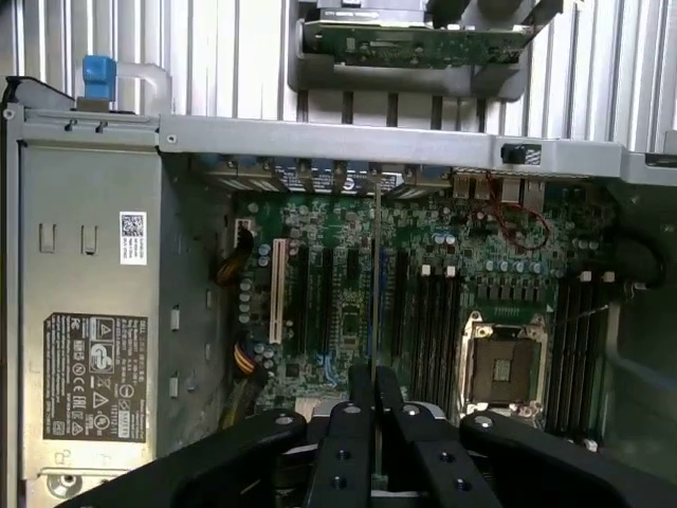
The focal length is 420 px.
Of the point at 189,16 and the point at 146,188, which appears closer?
the point at 146,188

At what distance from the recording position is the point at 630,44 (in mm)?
371

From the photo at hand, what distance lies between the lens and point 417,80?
0.36m

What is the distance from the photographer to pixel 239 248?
287 millimetres

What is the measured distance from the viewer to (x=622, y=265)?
1.140 feet

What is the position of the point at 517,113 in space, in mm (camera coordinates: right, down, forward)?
(161, -130, 370)

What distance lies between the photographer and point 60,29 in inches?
13.71

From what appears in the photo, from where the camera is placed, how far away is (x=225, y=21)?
35.3 centimetres

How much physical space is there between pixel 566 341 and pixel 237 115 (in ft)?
1.14

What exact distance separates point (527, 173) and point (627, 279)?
208mm

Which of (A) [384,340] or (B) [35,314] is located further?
(A) [384,340]

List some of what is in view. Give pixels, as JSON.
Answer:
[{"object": "ram", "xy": [377, 265]}]

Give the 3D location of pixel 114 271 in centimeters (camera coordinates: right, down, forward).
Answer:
(-10.9, 0.6, 20.2)

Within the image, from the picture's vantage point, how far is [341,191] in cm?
31.9

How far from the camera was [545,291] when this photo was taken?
0.36 m

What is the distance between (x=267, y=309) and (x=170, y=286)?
0.14 meters

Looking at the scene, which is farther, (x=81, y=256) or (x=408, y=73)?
(x=408, y=73)

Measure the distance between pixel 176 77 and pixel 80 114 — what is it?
0.18 metres
